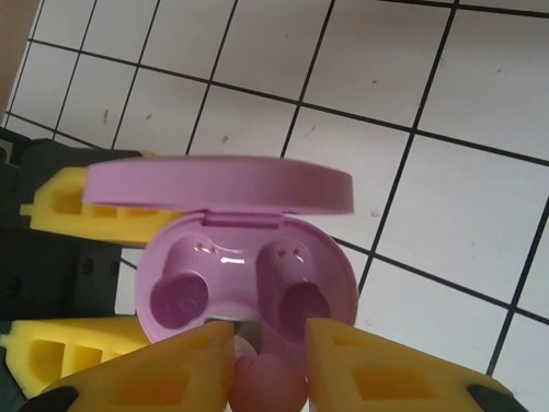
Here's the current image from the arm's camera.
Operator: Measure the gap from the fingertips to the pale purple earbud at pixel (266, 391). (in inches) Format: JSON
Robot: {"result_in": 0.6}
